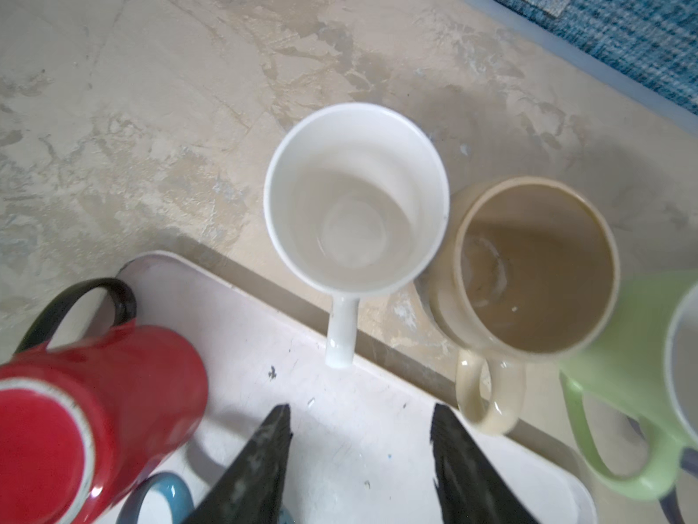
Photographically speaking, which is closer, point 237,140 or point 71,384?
point 71,384

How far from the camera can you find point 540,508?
0.704ft

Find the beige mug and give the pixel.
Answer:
[533, 269]

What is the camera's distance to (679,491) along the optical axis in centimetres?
21.7

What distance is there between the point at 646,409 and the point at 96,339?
29.7cm

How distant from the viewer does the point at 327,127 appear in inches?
5.50

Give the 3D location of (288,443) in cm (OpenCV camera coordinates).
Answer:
(-1.9, 5.2, 9.3)

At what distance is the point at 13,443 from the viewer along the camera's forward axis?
14.2 centimetres

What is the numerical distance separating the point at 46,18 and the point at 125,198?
0.518 ft

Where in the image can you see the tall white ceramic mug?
(356,200)

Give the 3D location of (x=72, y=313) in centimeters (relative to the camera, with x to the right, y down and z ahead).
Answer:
(-20.8, 3.6, 23.2)

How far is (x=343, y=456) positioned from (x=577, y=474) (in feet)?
0.586

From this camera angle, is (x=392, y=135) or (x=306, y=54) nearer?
(x=392, y=135)

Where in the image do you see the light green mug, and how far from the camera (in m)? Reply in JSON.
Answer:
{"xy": [638, 363], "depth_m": 0.135}

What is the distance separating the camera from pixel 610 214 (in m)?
0.233

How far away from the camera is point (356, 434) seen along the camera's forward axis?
0.721 ft

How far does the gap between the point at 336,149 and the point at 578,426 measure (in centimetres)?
21.1

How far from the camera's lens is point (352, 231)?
0.232 metres

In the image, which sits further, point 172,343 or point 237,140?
point 237,140

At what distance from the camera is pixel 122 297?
0.708 ft
